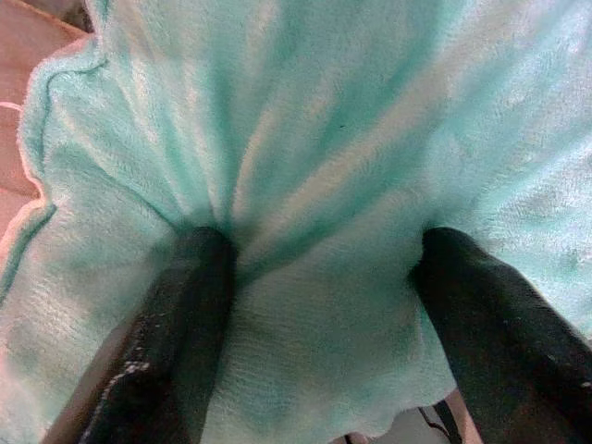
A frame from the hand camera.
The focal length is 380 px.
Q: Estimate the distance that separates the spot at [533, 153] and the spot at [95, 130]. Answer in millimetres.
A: The distance is about 110 millimetres.
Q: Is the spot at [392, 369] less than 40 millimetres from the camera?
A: no
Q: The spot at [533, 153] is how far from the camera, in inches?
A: Roughly 3.8 inches.
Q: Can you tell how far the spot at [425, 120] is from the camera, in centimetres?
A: I'd say 8.2 centimetres.
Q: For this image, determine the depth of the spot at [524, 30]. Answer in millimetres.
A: I'd say 80 millimetres.
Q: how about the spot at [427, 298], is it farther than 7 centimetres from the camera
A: yes
